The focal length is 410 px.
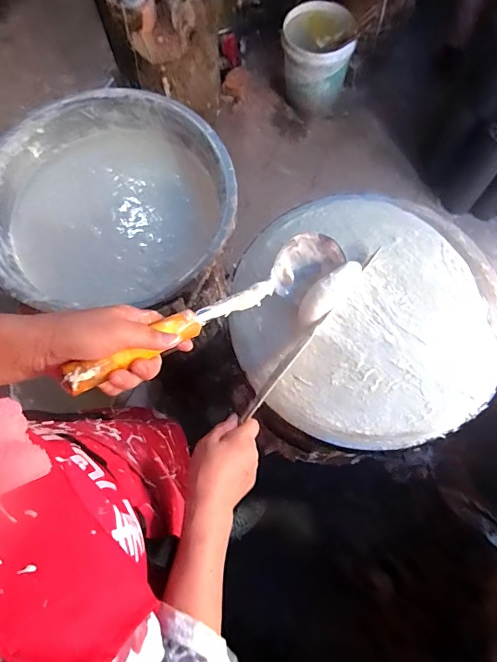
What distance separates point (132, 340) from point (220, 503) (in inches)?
7.53

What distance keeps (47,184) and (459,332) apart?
864 mm

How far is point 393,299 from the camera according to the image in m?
0.552

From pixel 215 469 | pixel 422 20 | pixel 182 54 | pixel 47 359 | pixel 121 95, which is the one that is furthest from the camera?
pixel 422 20

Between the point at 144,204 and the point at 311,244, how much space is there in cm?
49.5

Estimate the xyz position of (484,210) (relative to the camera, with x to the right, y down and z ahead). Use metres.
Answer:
(0.900, -0.444, 1.584)

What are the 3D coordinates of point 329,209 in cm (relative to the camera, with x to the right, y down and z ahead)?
(12.2, -17.6, 62.7)

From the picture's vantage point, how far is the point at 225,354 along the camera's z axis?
4.454 ft

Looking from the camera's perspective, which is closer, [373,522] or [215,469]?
[215,469]

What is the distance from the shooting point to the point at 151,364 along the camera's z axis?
38.9cm

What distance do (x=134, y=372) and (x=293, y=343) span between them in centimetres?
22.5

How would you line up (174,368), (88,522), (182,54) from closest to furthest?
(88,522) < (174,368) < (182,54)

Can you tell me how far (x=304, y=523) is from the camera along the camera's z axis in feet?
3.849

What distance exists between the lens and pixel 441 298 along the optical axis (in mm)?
552

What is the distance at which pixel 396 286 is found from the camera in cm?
56.1

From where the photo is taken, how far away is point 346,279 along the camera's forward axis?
0.538 m

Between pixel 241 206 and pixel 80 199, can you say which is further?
pixel 241 206

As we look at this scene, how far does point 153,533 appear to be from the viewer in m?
0.404

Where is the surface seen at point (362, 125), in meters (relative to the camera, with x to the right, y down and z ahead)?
(0.467, -0.821, 1.751)

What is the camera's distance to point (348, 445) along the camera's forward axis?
19.60 inches

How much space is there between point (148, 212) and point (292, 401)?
1.889ft

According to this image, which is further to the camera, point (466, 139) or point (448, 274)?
point (466, 139)

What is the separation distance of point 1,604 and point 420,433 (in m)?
0.459
